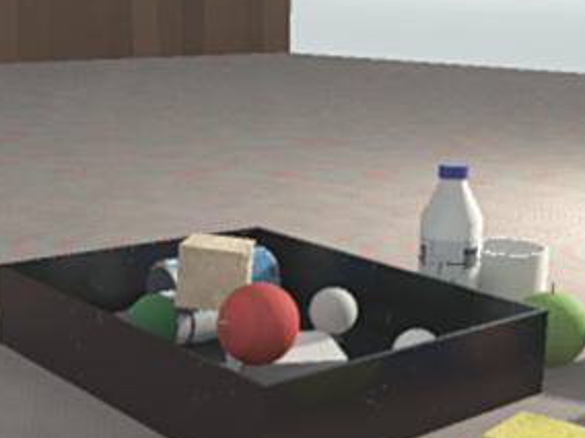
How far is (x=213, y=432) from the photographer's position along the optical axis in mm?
747

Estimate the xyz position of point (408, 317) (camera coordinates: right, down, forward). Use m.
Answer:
(0.111, 0.094, 1.006)

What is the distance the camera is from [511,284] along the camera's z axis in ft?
3.416

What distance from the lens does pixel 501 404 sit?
86.0 cm

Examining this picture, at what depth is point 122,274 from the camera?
1.078 meters

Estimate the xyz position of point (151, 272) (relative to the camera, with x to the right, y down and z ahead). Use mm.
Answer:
(-137, 53, 1057)

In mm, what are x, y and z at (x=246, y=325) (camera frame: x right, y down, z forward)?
(-34, 81, 804)

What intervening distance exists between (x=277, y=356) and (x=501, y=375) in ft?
0.610

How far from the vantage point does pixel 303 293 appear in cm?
112.6

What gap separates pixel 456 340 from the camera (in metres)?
0.808

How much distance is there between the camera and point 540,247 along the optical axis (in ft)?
3.560

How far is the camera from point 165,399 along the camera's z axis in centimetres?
79.1

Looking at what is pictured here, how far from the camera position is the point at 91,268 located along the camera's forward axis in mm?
1055
